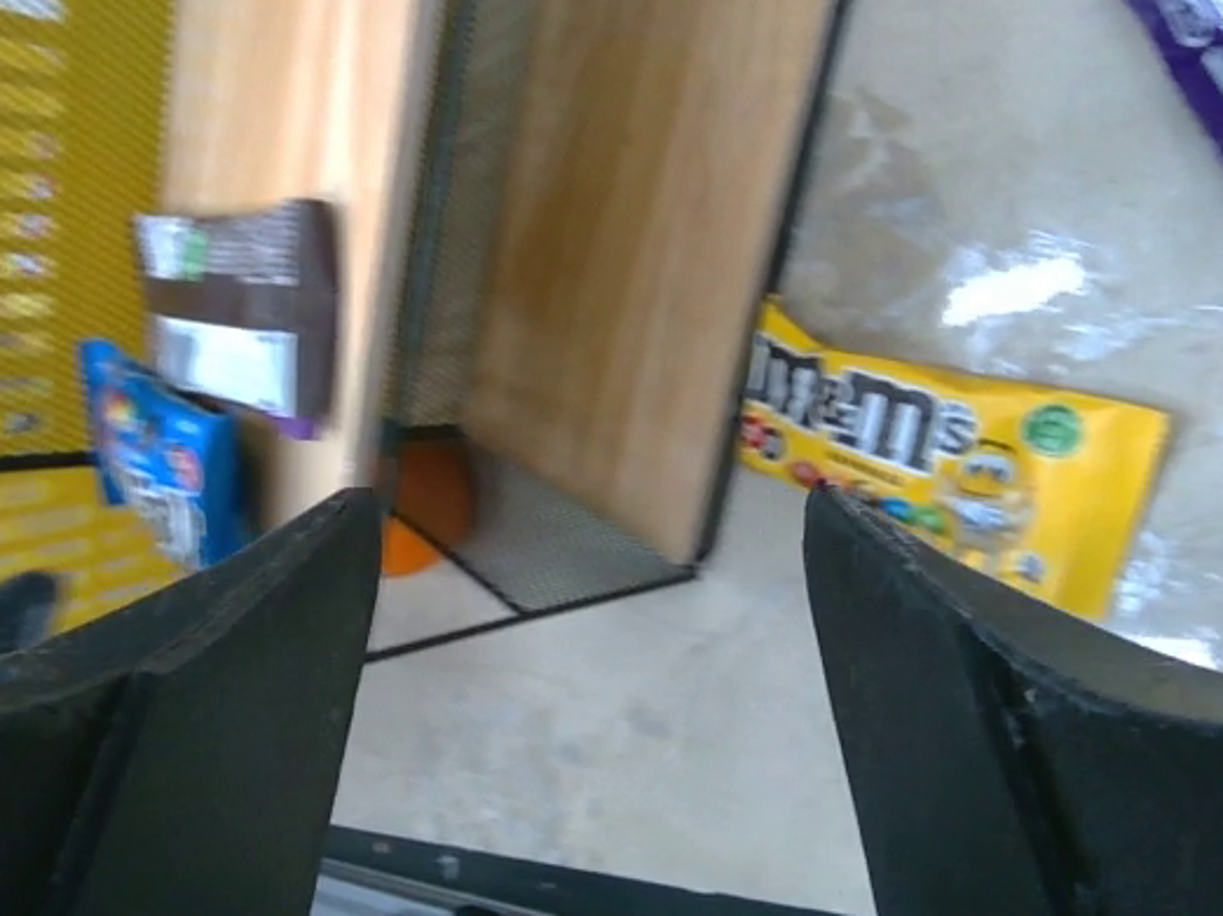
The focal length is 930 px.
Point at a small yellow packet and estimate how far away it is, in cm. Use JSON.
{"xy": [1025, 479], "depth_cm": 27.7}
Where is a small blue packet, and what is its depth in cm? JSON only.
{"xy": [165, 453], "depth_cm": 26.9}
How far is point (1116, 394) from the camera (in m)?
0.265
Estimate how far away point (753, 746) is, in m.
0.363
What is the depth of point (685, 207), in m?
0.354
